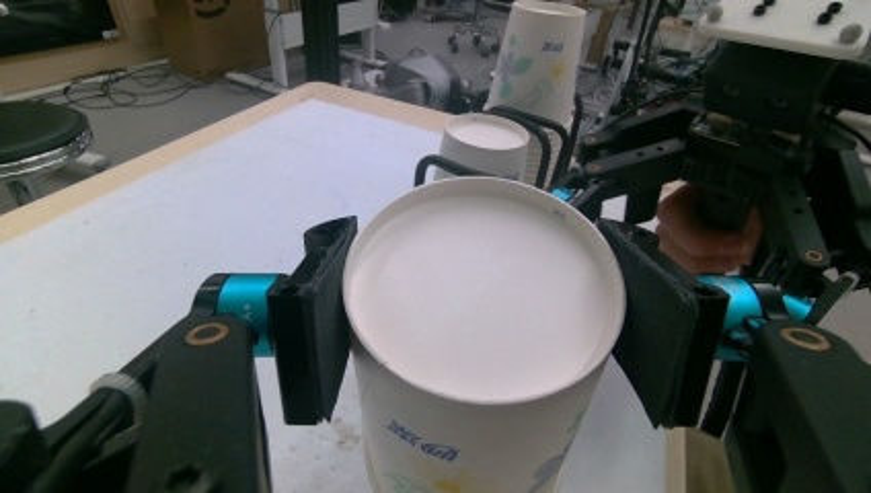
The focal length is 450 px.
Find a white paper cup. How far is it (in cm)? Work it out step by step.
Location: (485, 140)
Endpoints: (446, 129), (526, 155)
Apparent size = √((526 - 446)² + (155 - 129)²) = 84 px
Physical size ≈ 5.1 cm
Depth = focal length · physical size / apparent size = 450 · 5.1 / 84 = 27.3 cm
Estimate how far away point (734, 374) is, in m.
0.078
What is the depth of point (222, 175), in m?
0.463
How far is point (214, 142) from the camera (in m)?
0.516
